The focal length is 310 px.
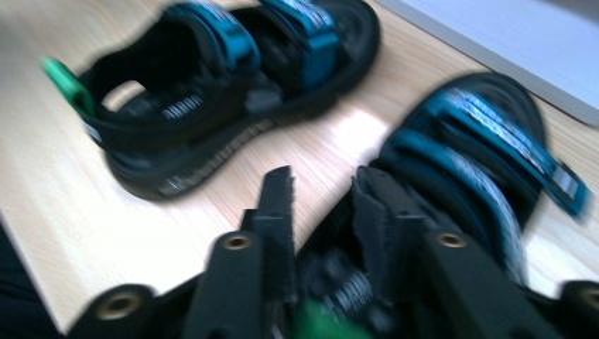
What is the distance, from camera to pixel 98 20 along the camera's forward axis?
266 mm

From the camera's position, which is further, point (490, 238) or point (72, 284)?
point (72, 284)

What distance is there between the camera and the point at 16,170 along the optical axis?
215 millimetres

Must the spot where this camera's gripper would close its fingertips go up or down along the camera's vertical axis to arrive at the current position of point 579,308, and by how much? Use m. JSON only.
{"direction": "down", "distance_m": 0.018}

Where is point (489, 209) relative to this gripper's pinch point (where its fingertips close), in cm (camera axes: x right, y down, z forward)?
(7.1, 1.0, 1.6)

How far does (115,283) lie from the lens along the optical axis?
0.591ft

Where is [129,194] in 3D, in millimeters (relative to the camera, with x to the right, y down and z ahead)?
(-111, 16, 201)

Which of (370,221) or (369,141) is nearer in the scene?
(370,221)

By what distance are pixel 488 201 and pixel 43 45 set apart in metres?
0.346

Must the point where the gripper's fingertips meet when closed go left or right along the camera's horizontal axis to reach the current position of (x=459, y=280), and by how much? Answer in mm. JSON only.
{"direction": "right", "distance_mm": 20}

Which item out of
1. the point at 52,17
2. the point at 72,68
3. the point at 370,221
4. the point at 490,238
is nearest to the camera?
the point at 370,221

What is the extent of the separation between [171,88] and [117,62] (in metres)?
0.035

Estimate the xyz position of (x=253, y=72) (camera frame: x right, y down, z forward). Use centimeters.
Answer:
(-2.2, -4.8, 15.2)

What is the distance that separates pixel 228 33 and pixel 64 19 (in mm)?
229

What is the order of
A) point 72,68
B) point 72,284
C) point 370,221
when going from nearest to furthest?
point 370,221 → point 72,284 → point 72,68

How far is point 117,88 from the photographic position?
0.165m

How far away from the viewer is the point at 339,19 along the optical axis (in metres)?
0.196

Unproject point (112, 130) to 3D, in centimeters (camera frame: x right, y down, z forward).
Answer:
(-8.1, -1.7, 13.2)

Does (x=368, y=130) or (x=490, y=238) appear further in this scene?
(x=368, y=130)

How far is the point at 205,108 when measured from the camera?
14.8cm

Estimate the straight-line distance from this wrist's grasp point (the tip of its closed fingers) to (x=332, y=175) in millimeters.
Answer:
82

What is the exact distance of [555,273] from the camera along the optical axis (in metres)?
0.162

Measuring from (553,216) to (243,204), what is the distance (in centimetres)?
17.9

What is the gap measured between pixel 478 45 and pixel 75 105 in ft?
0.779

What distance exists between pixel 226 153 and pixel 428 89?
5.60 inches

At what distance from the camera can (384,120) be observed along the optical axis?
0.205m

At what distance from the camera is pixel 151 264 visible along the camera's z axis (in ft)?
0.598
